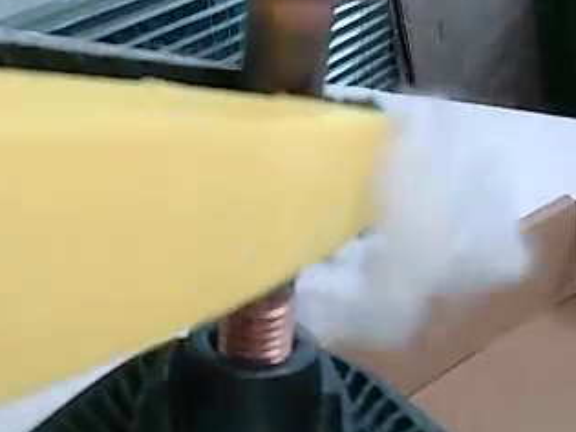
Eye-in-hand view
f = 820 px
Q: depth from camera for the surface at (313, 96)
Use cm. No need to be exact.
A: 11 cm
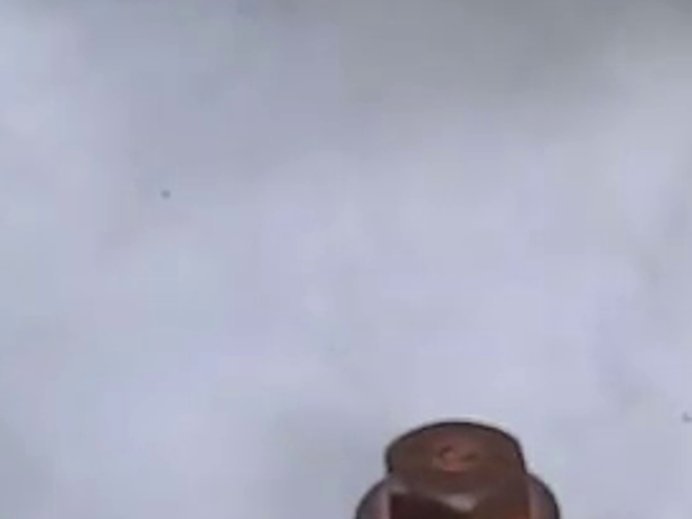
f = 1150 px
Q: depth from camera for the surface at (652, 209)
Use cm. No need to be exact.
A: 14 cm
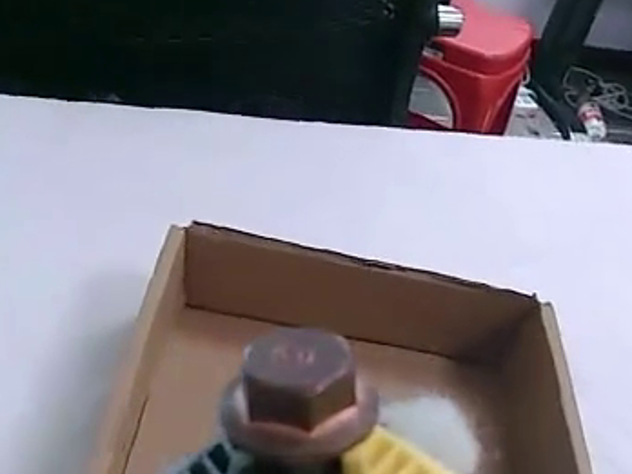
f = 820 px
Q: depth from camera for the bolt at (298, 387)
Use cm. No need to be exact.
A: 11 cm
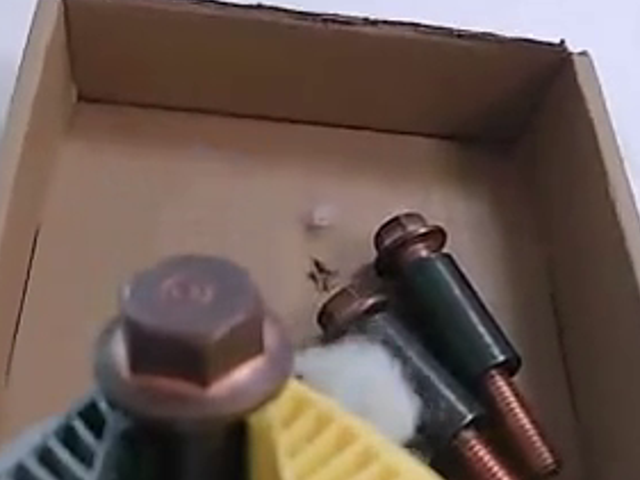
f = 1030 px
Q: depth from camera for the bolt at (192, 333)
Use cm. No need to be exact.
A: 11 cm
